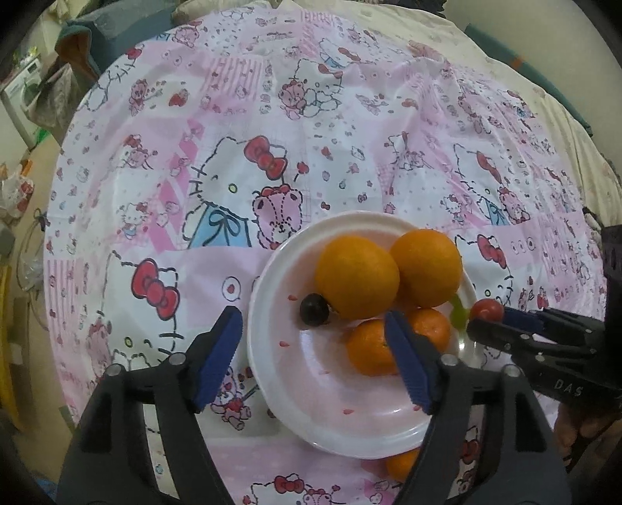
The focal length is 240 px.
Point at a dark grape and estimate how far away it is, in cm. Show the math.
Pixel: (315, 309)
Edges: (299, 306), (329, 313)
Size in pixels = sqrt((329 - 299)^2 + (313 - 306)^2) = 31 px
True size: about 2.2 cm
Distance = focal length * true size / size in pixels = 240 * 2.2 / 31 = 17.0 cm
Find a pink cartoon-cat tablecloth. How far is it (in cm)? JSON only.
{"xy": [272, 117], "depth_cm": 25.5}
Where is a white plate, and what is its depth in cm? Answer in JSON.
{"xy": [272, 350], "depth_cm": 15.1}
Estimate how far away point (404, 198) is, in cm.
23.3
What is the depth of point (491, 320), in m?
0.14
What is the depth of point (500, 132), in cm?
31.6
